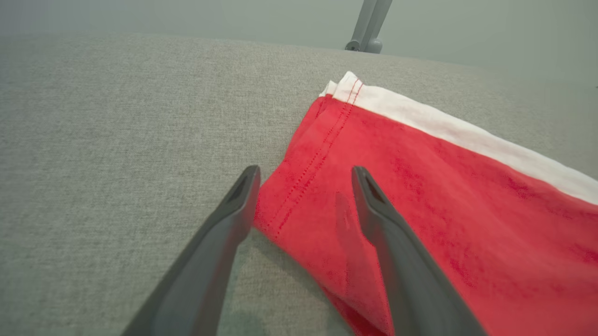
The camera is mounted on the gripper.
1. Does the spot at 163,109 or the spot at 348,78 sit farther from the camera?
The spot at 348,78 is further away.
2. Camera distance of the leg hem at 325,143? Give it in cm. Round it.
About 15 cm from the camera.
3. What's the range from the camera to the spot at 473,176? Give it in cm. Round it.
Its depth is about 15 cm.
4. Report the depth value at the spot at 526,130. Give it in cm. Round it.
I'd say 20 cm.
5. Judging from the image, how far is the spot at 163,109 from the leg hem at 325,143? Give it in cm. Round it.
roughly 11 cm
